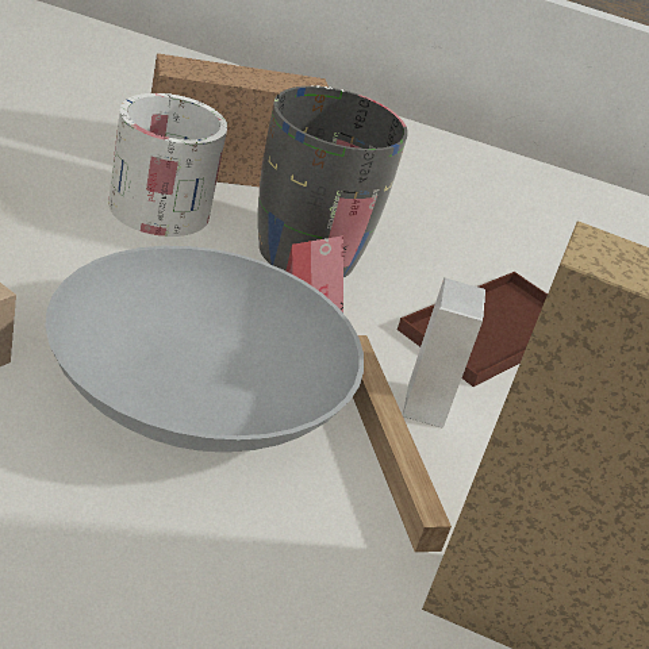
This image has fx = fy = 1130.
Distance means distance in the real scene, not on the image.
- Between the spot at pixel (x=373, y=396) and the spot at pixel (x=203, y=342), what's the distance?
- About 109mm.
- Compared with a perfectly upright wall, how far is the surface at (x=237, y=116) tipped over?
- About 0°.
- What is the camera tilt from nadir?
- About 56°.
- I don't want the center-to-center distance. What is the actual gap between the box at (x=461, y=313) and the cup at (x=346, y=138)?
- About 102mm.
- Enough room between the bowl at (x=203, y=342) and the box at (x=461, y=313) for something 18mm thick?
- Yes.
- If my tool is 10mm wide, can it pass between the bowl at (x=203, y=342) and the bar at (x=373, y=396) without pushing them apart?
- Yes.
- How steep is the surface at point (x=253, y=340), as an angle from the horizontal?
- About 28°.
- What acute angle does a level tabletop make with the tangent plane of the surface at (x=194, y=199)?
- About 89°.
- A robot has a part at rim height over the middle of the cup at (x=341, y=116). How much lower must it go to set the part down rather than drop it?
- About 103mm.
